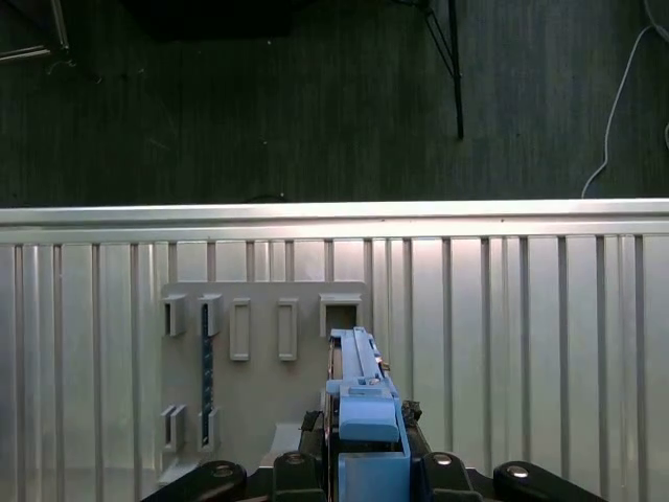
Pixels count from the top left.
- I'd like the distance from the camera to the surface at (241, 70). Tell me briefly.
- From the viewpoint of this photo, the surface at (241, 70) is 1.247 m away.
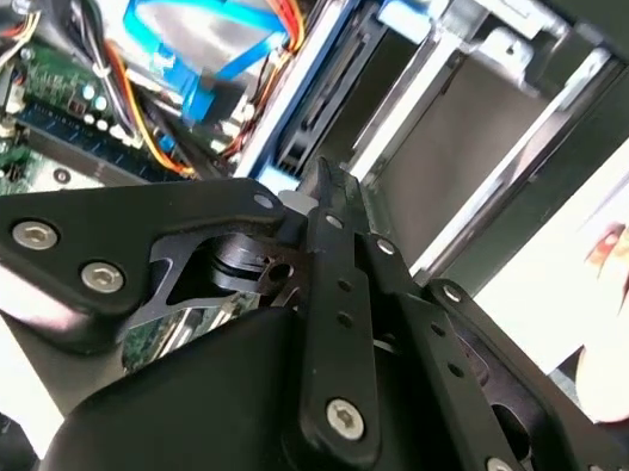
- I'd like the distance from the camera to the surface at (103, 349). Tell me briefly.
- From the viewpoint of this photo, the surface at (103, 349) is 0.073 m away.
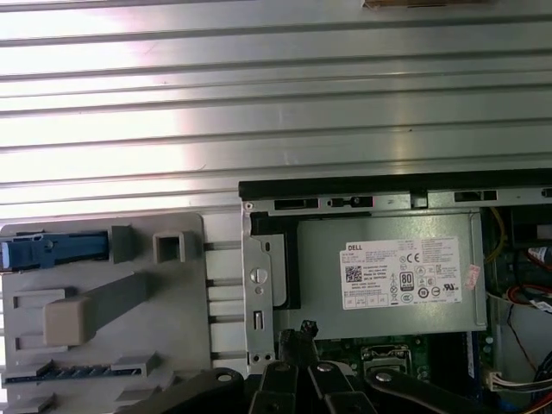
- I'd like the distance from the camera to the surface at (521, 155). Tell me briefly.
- From the viewpoint of this photo, the surface at (521, 155) is 0.377 m away.
